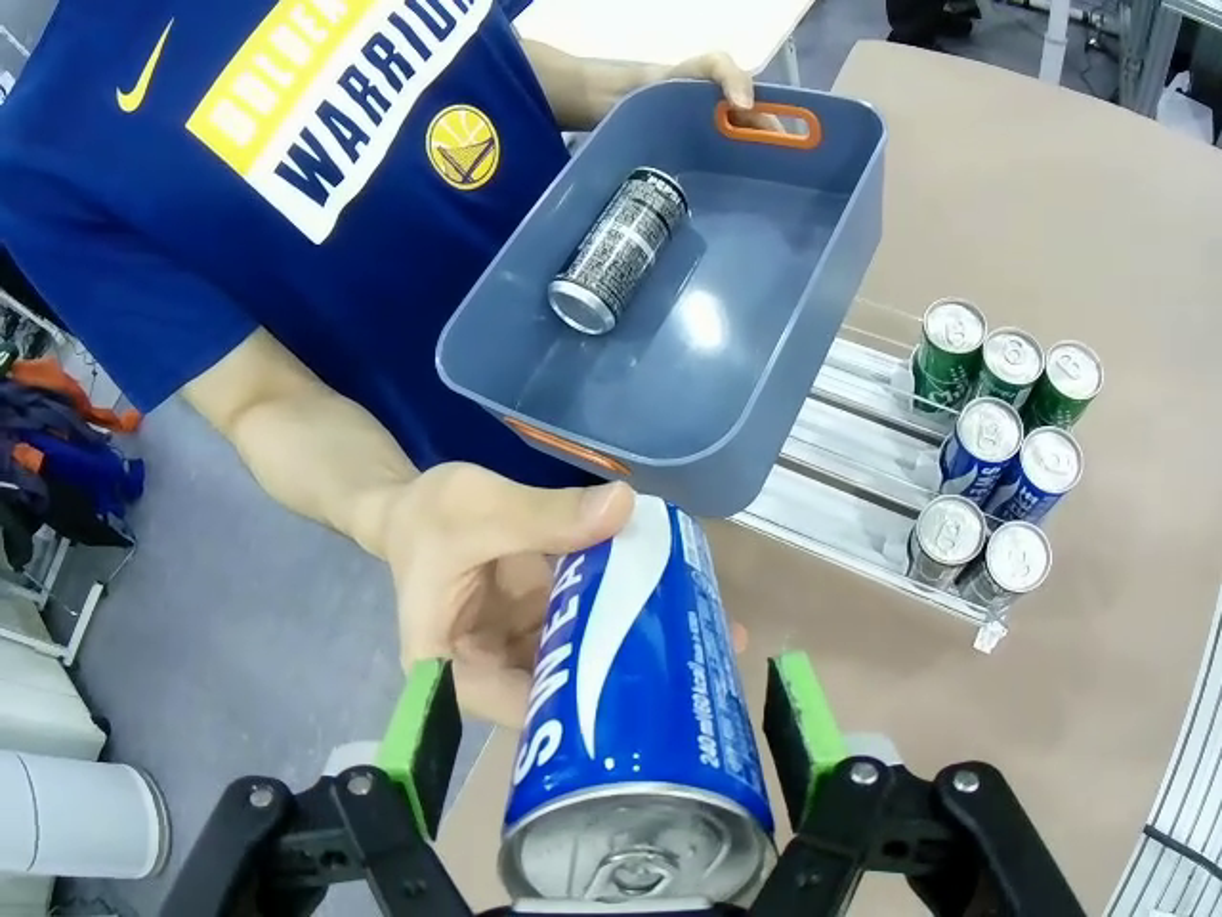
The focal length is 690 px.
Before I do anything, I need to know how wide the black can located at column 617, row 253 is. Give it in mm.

~46 millimetres

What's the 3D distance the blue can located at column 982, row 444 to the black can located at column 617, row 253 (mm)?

~290 millimetres

